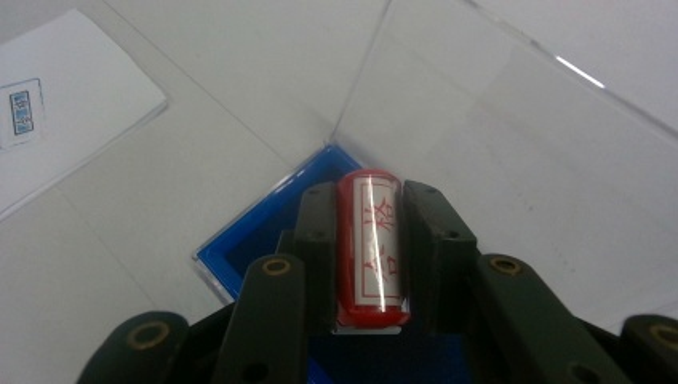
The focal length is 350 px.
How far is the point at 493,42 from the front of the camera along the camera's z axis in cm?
23.2

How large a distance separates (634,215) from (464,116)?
4.09 inches

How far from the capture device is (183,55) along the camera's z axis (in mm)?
215

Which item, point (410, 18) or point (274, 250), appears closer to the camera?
point (274, 250)

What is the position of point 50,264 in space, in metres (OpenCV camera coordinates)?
(-0.134, 0.034, 0.160)

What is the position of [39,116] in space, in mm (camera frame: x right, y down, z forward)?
(-167, -42, 192)

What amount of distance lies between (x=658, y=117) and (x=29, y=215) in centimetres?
35.7

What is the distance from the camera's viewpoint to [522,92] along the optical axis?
0.21 m

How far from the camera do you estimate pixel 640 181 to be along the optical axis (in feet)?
0.64

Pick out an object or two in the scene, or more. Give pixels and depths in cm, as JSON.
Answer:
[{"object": "lid", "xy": [494, 136], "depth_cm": 20.1}, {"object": "sheet", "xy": [55, 96], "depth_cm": 19.8}, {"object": "red stamp", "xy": [368, 244], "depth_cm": 8.6}]

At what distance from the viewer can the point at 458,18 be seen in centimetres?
24.0

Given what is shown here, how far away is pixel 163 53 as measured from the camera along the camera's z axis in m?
0.21

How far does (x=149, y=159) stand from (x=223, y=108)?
0.159ft

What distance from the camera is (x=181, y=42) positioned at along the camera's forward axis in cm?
21.9

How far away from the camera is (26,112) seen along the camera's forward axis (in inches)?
7.60

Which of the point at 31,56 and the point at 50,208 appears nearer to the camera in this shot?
the point at 50,208

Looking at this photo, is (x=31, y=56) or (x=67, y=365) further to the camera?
(x=31, y=56)

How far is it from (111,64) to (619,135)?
1.011 feet
